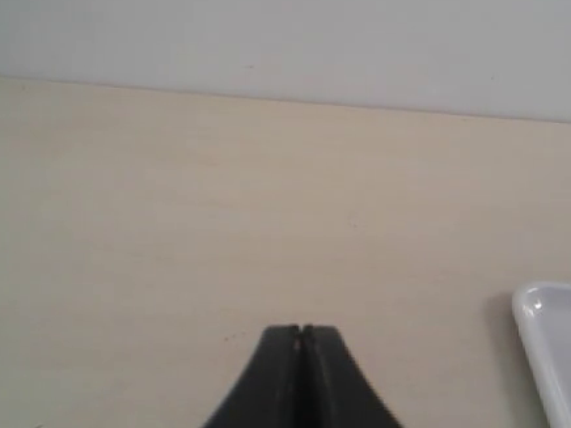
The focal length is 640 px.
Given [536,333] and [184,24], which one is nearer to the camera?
[536,333]

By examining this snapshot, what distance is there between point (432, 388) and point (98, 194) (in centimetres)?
28.4

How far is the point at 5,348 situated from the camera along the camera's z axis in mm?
359

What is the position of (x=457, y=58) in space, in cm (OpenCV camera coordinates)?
(17.3, -15.6, 64.3)

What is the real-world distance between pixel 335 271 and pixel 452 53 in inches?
12.38

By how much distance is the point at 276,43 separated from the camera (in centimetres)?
63.5

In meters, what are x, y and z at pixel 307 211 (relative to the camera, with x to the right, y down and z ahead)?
(0.017, -0.002, 0.496)

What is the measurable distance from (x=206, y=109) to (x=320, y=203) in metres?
0.191

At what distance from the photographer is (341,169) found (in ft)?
1.822

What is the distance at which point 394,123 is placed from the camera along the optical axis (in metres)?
0.644

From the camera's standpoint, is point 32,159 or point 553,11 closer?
point 32,159

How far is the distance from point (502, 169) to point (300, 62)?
0.732 ft

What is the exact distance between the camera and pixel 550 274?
0.453 meters

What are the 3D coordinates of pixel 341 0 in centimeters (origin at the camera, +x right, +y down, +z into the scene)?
(5.3, -20.3, 60.9)

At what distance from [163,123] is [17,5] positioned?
0.180 meters

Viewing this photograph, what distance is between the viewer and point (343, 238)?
46.8cm

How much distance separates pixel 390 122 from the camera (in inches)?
25.33

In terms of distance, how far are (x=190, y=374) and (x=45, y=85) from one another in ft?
1.354

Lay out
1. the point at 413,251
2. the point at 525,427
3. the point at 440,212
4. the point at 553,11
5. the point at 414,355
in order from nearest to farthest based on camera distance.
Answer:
the point at 525,427
the point at 414,355
the point at 413,251
the point at 440,212
the point at 553,11

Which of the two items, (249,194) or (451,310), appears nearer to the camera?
(451,310)

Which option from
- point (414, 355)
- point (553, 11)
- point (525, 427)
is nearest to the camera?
point (525, 427)

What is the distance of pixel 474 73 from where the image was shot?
65.2cm

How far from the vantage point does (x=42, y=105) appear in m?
0.611
